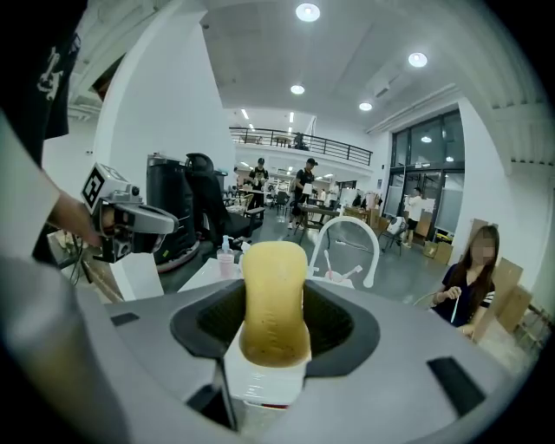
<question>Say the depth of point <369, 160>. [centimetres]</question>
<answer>about 545.0 cm</answer>
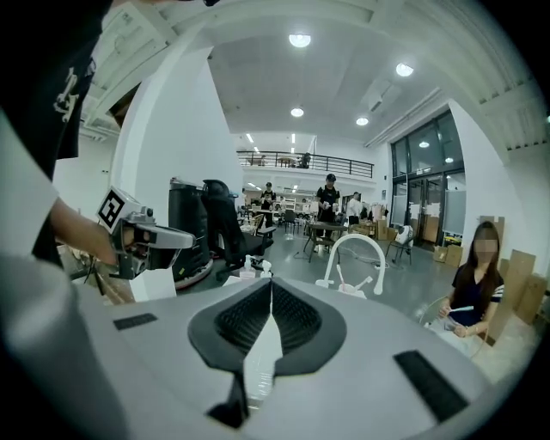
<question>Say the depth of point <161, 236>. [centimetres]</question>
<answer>about 15.8 cm</answer>
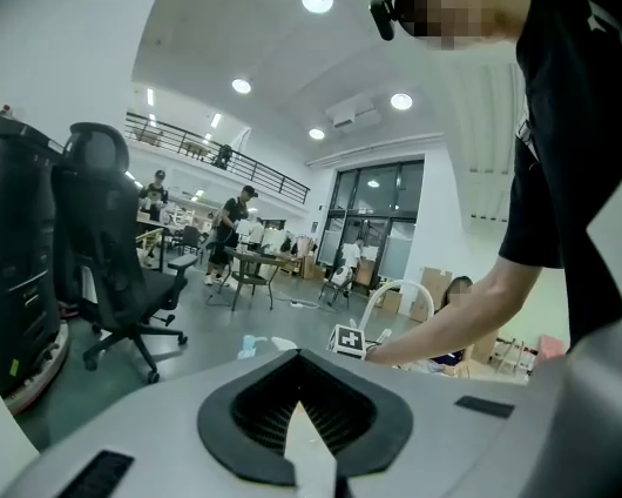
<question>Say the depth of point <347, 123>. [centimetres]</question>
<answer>about 445.5 cm</answer>
